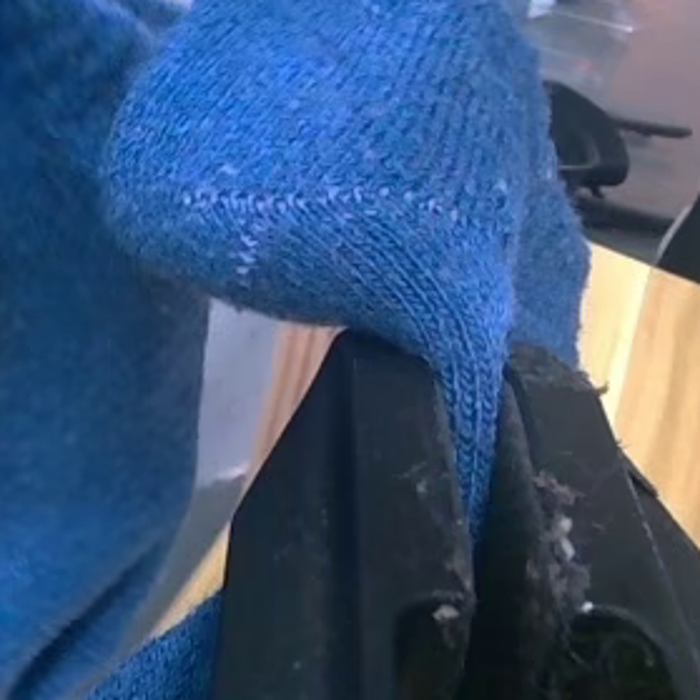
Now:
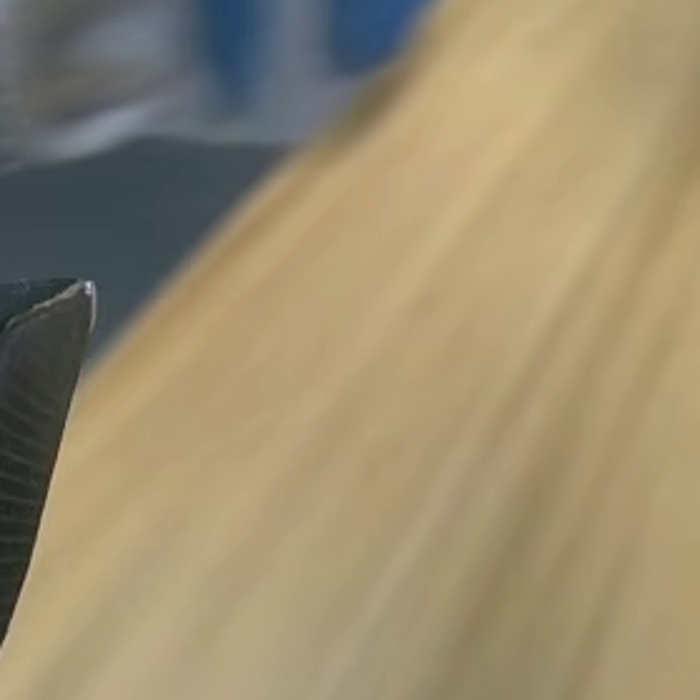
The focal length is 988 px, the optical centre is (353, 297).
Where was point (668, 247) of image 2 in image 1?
out of view
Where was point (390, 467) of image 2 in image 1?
out of view
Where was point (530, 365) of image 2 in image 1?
out of view
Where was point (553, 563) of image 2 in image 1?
out of view
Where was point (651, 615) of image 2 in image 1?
out of view
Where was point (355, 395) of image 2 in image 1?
out of view
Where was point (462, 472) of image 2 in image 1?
out of view
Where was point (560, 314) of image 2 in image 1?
out of view
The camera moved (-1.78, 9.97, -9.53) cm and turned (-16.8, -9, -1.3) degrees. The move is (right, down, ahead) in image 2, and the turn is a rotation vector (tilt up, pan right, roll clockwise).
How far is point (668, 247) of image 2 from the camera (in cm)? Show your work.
Match in image 1: out of view, so can't triangulate
Depth ≈ 31.2 cm
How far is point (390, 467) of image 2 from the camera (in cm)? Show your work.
Match in image 1: out of view, so can't triangulate
Depth ≈ 25.3 cm
